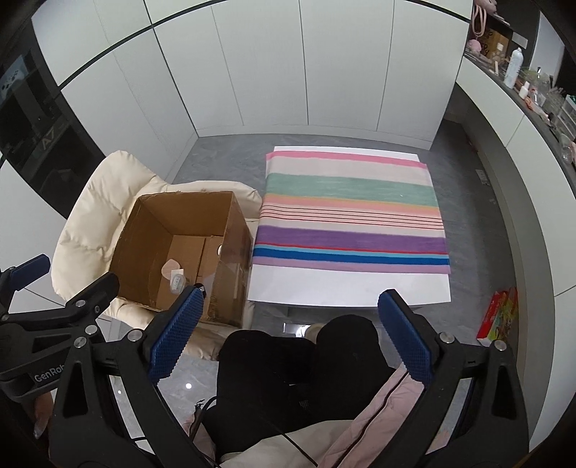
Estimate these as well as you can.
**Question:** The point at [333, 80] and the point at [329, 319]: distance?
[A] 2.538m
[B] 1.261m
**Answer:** [B] 1.261m

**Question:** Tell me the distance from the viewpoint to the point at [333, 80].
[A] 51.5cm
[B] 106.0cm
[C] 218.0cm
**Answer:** [B] 106.0cm

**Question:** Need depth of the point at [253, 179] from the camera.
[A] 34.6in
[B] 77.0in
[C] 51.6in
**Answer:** [C] 51.6in

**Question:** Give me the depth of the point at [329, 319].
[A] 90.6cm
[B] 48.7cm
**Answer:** [A] 90.6cm

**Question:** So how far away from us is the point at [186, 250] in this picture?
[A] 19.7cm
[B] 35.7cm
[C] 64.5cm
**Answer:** [C] 64.5cm

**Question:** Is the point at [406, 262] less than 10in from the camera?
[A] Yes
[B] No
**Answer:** [B] No

